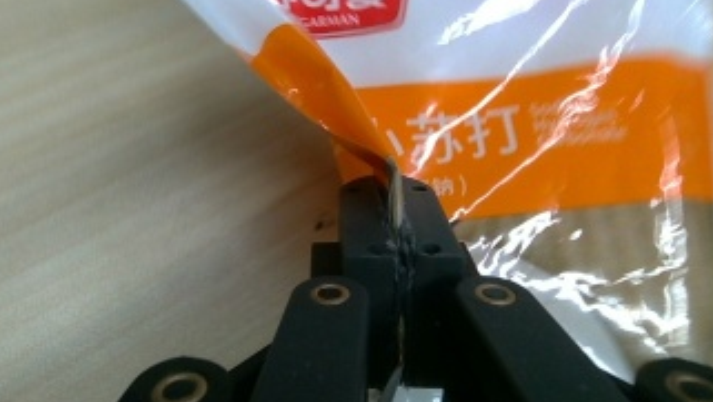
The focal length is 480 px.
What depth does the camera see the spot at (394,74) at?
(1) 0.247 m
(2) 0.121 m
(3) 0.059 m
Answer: 2
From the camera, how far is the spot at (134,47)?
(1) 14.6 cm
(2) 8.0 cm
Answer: 1
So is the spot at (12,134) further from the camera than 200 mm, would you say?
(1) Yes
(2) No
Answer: 2
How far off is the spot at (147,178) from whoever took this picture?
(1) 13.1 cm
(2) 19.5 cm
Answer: 1
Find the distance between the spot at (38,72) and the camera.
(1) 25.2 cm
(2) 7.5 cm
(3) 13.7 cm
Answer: 3
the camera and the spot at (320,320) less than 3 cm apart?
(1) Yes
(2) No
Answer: 2
